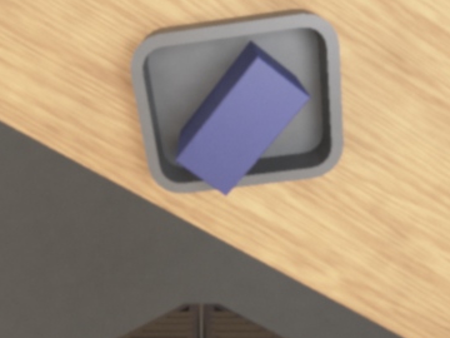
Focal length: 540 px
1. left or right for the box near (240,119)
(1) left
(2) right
2
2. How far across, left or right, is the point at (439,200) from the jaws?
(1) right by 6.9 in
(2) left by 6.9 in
1
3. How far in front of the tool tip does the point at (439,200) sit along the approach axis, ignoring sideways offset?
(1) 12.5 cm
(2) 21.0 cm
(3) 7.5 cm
2
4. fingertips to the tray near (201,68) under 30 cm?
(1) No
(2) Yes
2
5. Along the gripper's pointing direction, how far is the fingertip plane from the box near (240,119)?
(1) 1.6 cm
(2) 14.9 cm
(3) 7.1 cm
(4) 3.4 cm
2
